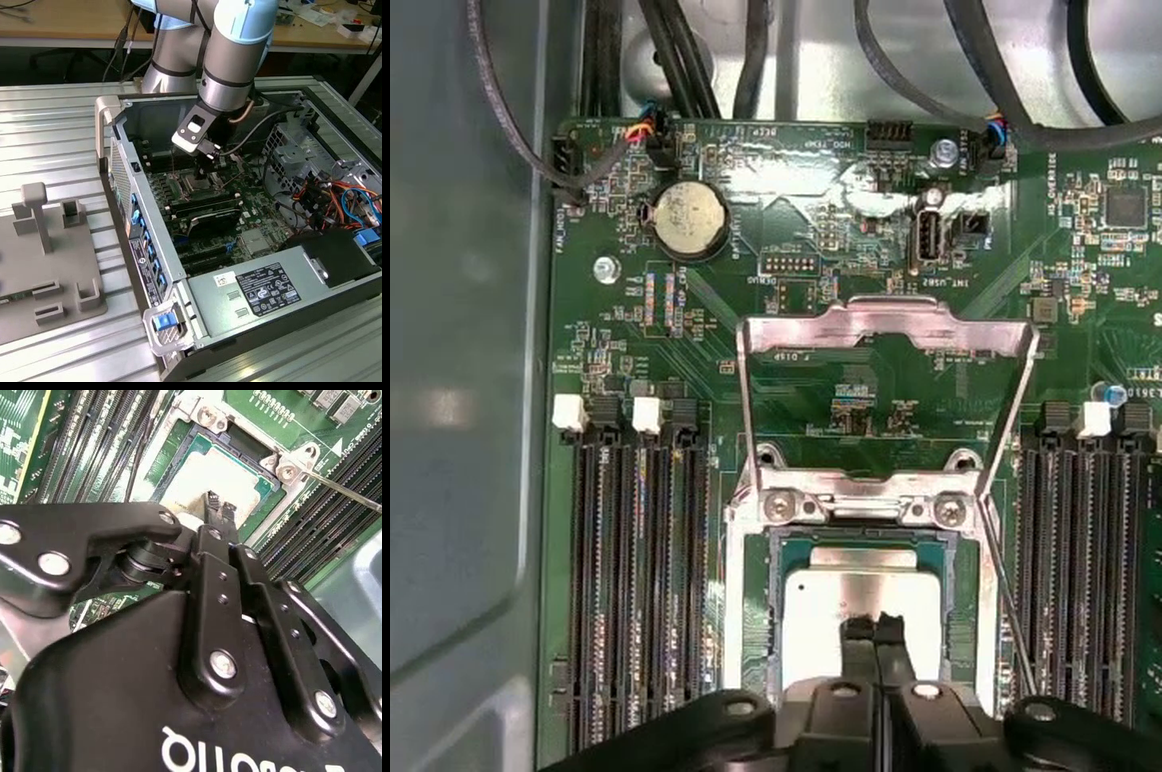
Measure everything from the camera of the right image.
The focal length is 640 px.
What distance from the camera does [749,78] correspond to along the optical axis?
0.644 ft

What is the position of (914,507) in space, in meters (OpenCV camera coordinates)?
(0.037, 0.033, 0.170)

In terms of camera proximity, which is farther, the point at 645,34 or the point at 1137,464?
the point at 645,34

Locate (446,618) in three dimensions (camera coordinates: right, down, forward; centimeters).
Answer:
(-7.2, 5.1, 14.1)

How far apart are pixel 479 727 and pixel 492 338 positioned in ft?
0.315

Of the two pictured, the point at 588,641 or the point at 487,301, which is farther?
the point at 588,641

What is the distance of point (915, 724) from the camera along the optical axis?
100 millimetres

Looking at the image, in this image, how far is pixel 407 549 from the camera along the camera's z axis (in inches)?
5.05

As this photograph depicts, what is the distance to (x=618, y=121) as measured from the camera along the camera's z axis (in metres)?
0.186

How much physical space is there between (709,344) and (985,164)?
90 mm

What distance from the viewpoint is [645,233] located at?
7.16 inches

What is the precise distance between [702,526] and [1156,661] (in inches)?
4.91

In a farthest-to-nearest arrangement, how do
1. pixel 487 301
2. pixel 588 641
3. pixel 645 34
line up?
pixel 645 34 > pixel 588 641 > pixel 487 301

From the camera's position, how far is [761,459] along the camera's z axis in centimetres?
17.9

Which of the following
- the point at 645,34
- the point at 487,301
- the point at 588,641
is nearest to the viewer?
the point at 487,301

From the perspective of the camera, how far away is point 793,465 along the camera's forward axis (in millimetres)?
179

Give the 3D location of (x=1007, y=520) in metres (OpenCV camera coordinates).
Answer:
(0.064, 0.037, 0.173)

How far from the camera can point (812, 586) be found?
6.64 inches

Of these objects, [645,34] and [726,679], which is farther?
[645,34]

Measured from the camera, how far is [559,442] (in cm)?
18.0

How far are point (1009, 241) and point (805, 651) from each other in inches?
4.96

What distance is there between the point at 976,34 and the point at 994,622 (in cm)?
14.6

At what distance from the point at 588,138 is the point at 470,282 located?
0.201 feet
